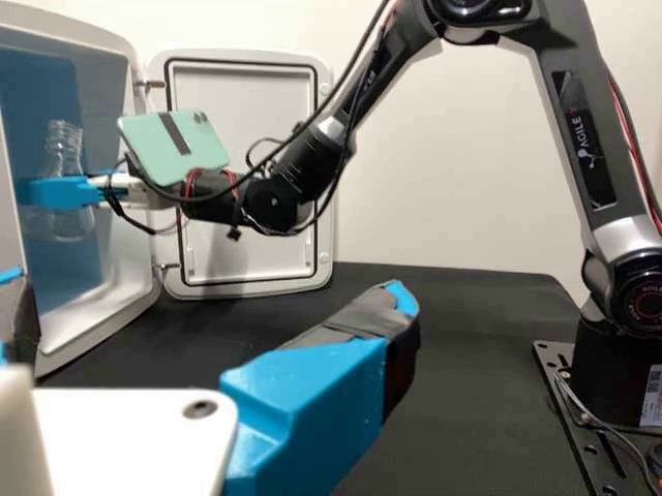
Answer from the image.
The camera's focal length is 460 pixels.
Question: The spot at [170, 326] from the spot at [573, 290], distance? I need it in millimeters.
Answer: 677 mm

Question: Not the pixel distance, the real one: how far is the spot at [438, 467] from the spot at [521, 297]? I need it in millimeters.
Answer: 417 mm

Question: What's the distance from my viewpoint to the spot at [192, 330]? I need it in millimeters.
Answer: 597 mm

Question: For the spot at [573, 290] and the spot at [521, 297], which is farther from the camera?
Answer: The spot at [573, 290]

